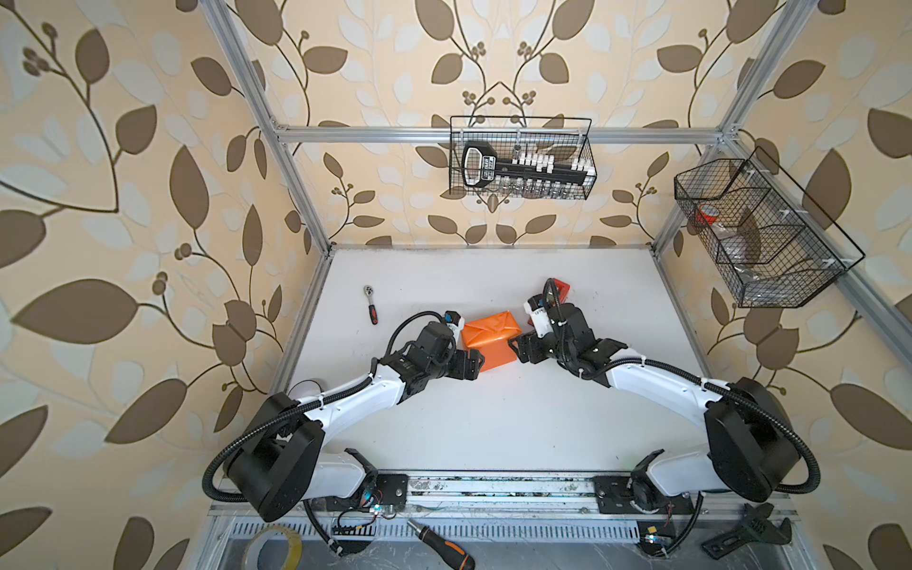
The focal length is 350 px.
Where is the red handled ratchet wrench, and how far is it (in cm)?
(368, 290), 108.8 cm
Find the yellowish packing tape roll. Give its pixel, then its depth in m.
(249, 560), 0.652 m
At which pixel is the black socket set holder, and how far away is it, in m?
(480, 164), 0.852 m
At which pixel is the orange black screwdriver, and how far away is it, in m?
(449, 552), 0.672 m
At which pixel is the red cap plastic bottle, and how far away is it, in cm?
(736, 244), 80.3 cm
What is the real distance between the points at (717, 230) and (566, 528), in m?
0.754
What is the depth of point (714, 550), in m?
0.685
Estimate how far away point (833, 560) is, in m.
0.662
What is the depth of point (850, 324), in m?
0.633
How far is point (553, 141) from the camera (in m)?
0.930
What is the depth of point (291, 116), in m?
0.919
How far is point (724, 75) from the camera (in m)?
0.833
